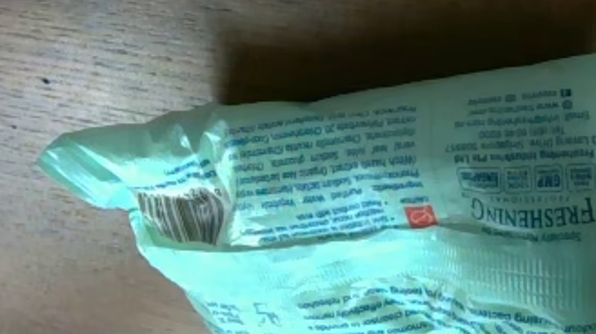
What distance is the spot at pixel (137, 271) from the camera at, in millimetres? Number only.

205

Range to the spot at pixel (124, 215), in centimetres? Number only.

19.1

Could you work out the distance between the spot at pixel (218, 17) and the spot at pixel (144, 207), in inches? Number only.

1.8

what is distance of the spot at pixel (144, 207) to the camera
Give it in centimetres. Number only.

13.8

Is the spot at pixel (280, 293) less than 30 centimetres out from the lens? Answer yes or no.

Yes

